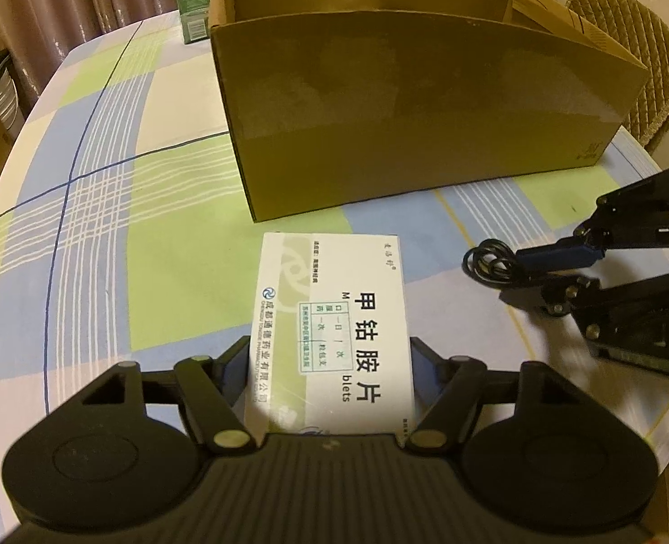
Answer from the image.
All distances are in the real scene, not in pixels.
How far is the point at (x=538, y=218) to the point at (x=515, y=209)? Round it. Tell me briefly. Answer: Best guess: 2 cm.
Which sits in front relative to the camera, the point at (x=120, y=62) or the point at (x=432, y=293)? Tell me briefly. Answer: The point at (x=432, y=293) is in front.
Of the point at (x=177, y=205) and the point at (x=317, y=128), which lies nearer to the camera? Tell me briefly. Answer: Pretty sure it's the point at (x=317, y=128).
If I'm looking through this camera, how far away is the point at (x=538, y=218)? Round it. Tell me briefly. Answer: The point at (x=538, y=218) sits about 21 cm away.
What's the depth to the point at (x=425, y=111)? Round it. Tell me briefly. Answer: Estimated at 15 cm.
Tell me how far into the scene the point at (x=515, y=209) sits, measured from the camera. Round it. Tell me briefly. Answer: Roughly 21 cm from the viewpoint.
